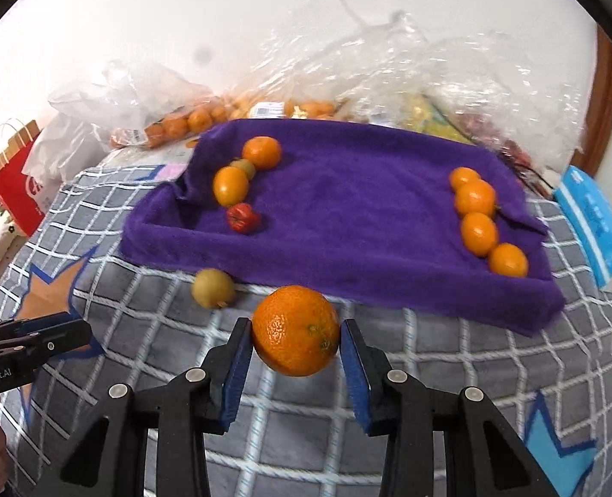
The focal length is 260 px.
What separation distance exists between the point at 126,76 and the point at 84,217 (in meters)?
0.19

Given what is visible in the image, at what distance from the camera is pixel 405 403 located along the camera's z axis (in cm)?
6.1

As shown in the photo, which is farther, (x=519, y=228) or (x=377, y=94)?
(x=377, y=94)

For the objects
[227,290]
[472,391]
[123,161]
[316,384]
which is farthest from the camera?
[123,161]

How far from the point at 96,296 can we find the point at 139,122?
245 millimetres

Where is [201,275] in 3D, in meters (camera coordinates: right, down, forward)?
(-0.068, 0.017, 0.162)

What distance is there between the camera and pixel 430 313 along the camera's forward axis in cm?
16.0

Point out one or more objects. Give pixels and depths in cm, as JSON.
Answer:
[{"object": "purple towel", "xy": [347, 207], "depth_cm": 22.9}, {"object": "checked blanket", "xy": [283, 430], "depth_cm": 11.7}, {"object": "mandarin", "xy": [297, 336], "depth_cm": 9.9}]

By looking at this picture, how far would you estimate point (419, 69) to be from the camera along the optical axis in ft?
0.89

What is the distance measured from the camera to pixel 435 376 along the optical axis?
133mm

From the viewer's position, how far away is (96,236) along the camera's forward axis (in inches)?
8.72

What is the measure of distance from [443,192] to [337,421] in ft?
0.77

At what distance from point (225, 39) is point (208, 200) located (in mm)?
328

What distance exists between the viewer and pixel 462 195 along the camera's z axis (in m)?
0.20

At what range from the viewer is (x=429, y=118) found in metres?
0.29

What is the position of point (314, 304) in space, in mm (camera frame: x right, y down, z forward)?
(4, 24, 109)

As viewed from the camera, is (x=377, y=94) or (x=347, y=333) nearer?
(x=347, y=333)

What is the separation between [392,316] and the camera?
16.1 cm
